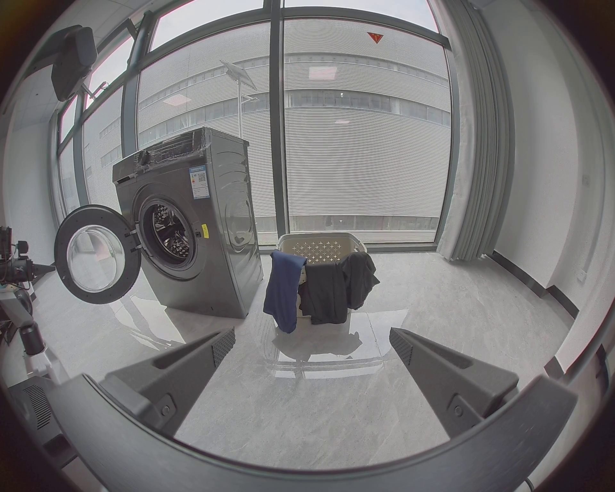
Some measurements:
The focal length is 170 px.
Question: Has the basket near (319,246) got more than 1.3 m of space between it and the camera? (Y/N)
Answer: N

Question: in the picture how much farther away the spot at pixel (301,207) is than the spot at pixel (177,147)
(in m) Digits only.
Answer: 0.90

Question: i need the depth for the spot at pixel (294,164)
(in m) Digits only.
Answer: 1.17

Question: Depth reading at the spot at pixel (257,136)? (in m) Digits only.
Answer: 1.04

Question: Can you tell how far the spot at pixel (337,197) is from the camera? (in m) Digits only.
Answer: 1.28

Question: Depth estimate for the spot at pixel (438,142), please. (in m) Digits only.
Answer: 1.04

